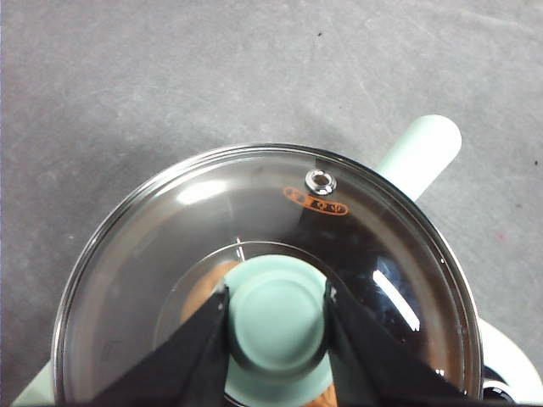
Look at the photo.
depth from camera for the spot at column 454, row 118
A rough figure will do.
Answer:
37 centimetres.
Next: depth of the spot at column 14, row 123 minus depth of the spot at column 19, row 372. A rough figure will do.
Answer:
7 centimetres.
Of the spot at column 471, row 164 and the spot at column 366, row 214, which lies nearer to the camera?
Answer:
The spot at column 366, row 214.
